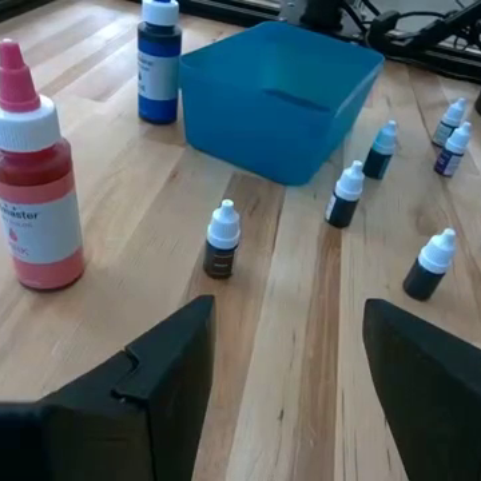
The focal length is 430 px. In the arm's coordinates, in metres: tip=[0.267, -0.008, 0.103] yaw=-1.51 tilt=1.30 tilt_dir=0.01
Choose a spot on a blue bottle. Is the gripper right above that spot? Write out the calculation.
Blue bottle: pixel (158, 38)
Where the gripper would land: below the image
Gap right in the image ≈ -0.087 m
Gap up in the image ≈ 0.282 m
Image right, in the arm's axes = (cos(yaw), sin(yaw)) = (cos(-1.51), sin(-1.51)) = (0.061, -0.998)
Image up, in the arm's axes = (-sin(yaw), cos(yaw)) = (0.998, 0.061)
Move = gap right × image right + gap up × image up = -0.087 × (0.061, -0.998) + 0.282 × (0.998, 0.061) = (0.276, 0.104) m
New position = tip + move = (0.267, -0.008) + (0.276, 0.104) = (0.543, 0.096) m
Distance to move = √(0.276² + 0.104²) = 0.295 m
Lined up (within 0.02 m)? 0.295 ≥ 0.02, so no
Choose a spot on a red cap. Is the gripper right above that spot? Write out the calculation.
Red cap: pixel (19, 99)
Where the gripper would land: below the image
Gap right in the image ≈ -0.106 m
Gap up in the image ≈ 0.091 m
Image right, in the arm's axes = (cos(yaw), sin(yaw)) = (cos(-1.51), sin(-1.51)) = (0.061, -0.998)
Image up, in the arm's axes = (-sin(yaw), cos(yaw)) = (0.998, 0.061)
Move = gap right × image right + gap up × image up = -0.106 × (0.061, -0.998) + 0.091 × (0.998, 0.061) = (0.084, 0.111) m
New position = tip + move = (0.267, -0.008) + (0.084, 0.111) = (0.351, 0.103) m
Distance to move = √(0.084² + 0.111²) = 0.139 m
Lined up (within 0.02 m)? 0.139 ≥ 0.02, so no
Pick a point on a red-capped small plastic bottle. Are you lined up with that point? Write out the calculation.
Red-capped small plastic bottle: pixel (28, 148)
Where the gripper would land: below the image
Gap right in the image ≈ -0.102 m
Gap up in the image ≈ 0.086 m
Image right, in the arm's axes = (cos(yaw), sin(yaw)) = (cos(-1.51), sin(-1.51)) = (0.061, -0.998)
Image up, in the arm's axes = (-sin(yaw), cos(yaw)) = (0.998, 0.061)
Move = gap right × image right + gap up × image up = -0.102 × (0.061, -0.998) + 0.086 × (0.998, 0.061) = (0.080, 0.107) m
New position = tip + move = (0.267, -0.008) + (0.080, 0.107) = (0.347, 0.099) m
Distance to move = √(0.080² + 0.107²) = 0.134 m
Lined up (within 0.02 m)? 0.134 ≥ 0.02, so no
